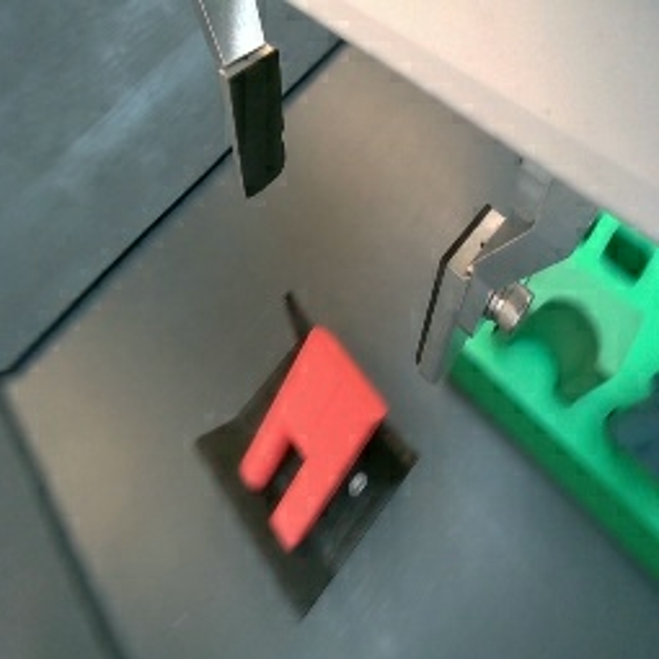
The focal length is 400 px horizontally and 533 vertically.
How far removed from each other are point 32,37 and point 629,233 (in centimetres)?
48.8

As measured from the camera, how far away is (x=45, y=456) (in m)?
0.336

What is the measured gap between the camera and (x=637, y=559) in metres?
0.285

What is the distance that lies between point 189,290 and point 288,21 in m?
0.230

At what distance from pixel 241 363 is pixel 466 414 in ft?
0.620

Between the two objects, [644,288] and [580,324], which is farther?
[644,288]

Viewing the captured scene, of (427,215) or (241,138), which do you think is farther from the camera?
(427,215)

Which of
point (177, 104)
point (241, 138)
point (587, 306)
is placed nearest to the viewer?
point (241, 138)

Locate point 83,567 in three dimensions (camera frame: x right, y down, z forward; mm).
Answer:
(-193, 140, 309)

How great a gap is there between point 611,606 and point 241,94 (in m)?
0.336

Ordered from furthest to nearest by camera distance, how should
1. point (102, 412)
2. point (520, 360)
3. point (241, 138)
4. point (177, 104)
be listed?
point (177, 104), point (102, 412), point (520, 360), point (241, 138)

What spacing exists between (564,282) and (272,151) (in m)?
0.183

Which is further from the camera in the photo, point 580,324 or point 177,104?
point 177,104

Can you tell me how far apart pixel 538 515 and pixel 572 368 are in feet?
0.310

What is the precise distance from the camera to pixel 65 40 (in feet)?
1.102

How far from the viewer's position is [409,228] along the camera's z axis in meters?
0.374

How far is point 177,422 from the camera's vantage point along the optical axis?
0.337 metres

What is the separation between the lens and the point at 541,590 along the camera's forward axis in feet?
0.937

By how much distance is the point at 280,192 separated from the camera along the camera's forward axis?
15.50 inches

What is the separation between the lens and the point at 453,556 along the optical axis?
295 mm

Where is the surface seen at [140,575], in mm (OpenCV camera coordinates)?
(-146, 142, 305)

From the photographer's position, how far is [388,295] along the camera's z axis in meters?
0.356

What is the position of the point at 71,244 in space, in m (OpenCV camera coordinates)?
(-0.235, -0.058, 0.359)
